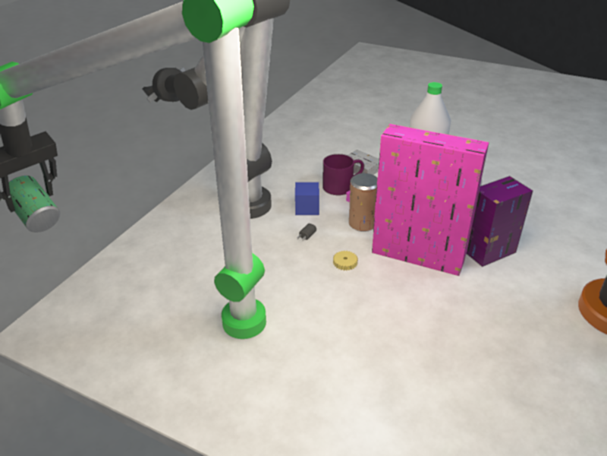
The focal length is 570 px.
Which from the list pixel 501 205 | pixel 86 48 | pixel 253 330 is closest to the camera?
pixel 86 48

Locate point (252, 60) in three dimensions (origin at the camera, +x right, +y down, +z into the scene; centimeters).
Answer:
(-10.0, -32.6, 112.0)

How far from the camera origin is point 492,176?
1.507 meters

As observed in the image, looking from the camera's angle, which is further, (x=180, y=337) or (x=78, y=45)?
(x=180, y=337)

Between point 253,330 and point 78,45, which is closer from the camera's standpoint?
point 78,45

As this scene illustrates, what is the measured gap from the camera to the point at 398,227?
119.1 centimetres

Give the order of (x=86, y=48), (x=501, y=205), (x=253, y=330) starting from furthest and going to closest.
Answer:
1. (x=501, y=205)
2. (x=253, y=330)
3. (x=86, y=48)

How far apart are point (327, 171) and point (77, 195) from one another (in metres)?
1.676

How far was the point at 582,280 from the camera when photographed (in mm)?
1184

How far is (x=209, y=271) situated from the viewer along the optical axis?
1.217 m

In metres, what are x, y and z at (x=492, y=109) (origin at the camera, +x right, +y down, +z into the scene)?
(0.602, -0.375, 1.826)

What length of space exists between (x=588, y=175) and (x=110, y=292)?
1.221m

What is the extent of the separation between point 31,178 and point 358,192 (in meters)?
0.709

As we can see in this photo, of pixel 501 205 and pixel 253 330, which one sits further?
pixel 501 205

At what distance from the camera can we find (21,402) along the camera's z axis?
1759mm

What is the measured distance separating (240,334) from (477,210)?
1.769ft

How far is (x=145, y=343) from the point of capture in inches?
41.63

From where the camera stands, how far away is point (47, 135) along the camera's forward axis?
114.0 cm

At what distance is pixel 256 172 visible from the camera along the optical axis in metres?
1.313

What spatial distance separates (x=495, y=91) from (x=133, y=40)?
4.791 feet

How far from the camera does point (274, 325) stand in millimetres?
1091

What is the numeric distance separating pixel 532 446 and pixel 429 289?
366 mm

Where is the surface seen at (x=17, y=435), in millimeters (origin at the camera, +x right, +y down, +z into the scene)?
(-832, 601, 1668)
